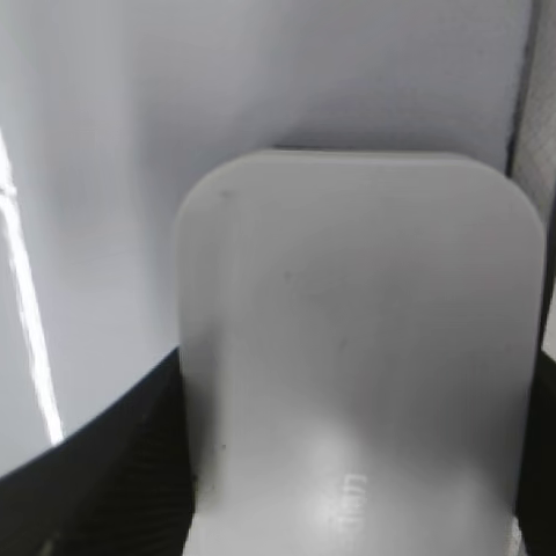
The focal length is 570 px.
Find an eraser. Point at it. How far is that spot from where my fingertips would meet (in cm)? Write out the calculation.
Where the fingertips would meet: pixel (352, 375), depth ≈ 12.1 cm
Eraser: pixel (356, 349), depth ≈ 10.3 cm
Forward = object depth − fingertip depth = 10.3 − 12.1 = -1.8 cm
Right of the fingertips ≈ 0.1 cm
Down from the fingertips ≈ -0.9 cm
Straight-line distance = √(forward² + right² + down²) = √((-1.8)² + 0.1² + (-0.9)²) = 2.0 cm
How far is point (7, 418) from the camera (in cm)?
14.3
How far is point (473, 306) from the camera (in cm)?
10.1
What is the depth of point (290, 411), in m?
0.106
